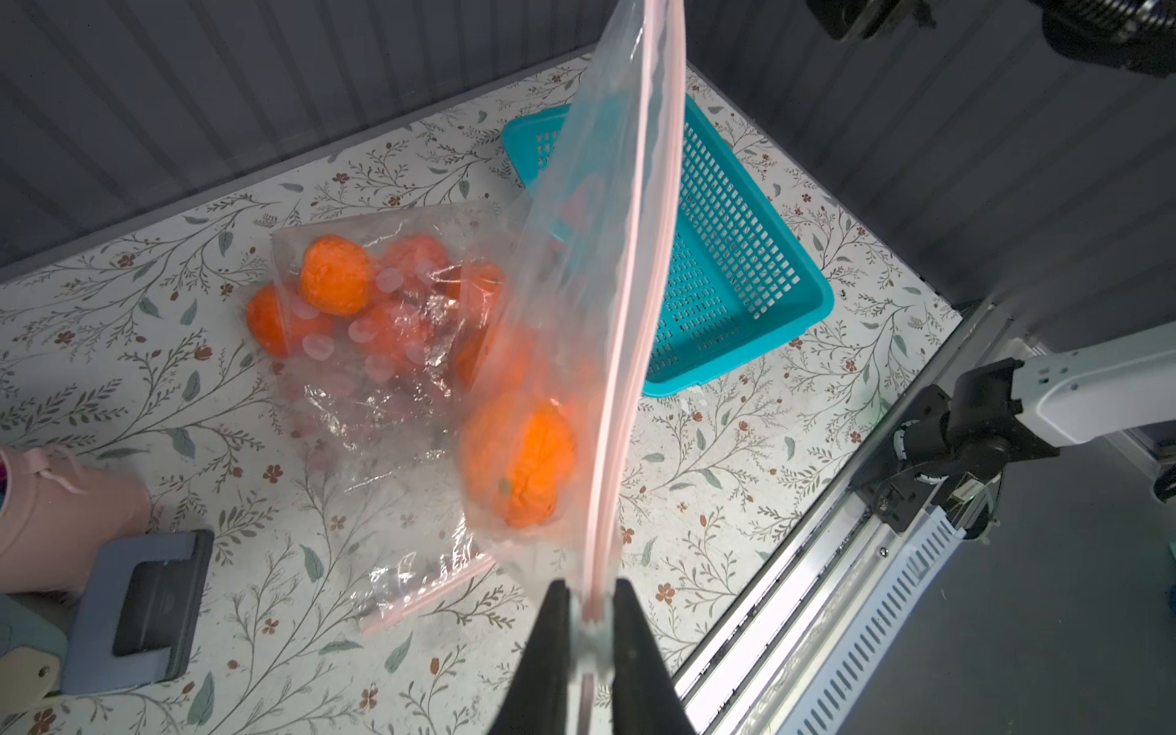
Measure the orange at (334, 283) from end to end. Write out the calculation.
True size ≈ 6.3 cm
Edges: (328, 313), (344, 239)
Size in the image = sqrt((344 - 328)^2 + (313 - 239)^2) = 76 px
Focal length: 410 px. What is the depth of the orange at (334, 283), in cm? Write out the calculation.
Distance = focal length * true size / size in the image = 410 * 6.3 / 76 = 34.0 cm
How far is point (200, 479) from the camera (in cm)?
38.6
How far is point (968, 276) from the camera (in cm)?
62.8
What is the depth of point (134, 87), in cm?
41.8
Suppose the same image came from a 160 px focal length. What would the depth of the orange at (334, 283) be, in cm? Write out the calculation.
Distance = focal length * true size / size in the image = 160 * 6.3 / 76 = 13.3 cm
